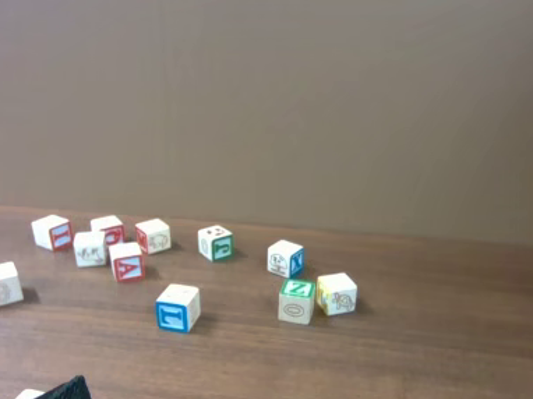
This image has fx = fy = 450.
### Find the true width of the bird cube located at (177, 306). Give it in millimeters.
39 millimeters

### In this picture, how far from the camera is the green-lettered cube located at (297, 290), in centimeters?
43 centimeters

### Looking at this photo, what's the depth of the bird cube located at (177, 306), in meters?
0.40 meters

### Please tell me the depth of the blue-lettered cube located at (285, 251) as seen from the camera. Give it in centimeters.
51 centimeters

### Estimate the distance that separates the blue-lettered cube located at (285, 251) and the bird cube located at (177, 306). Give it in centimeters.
14 centimeters

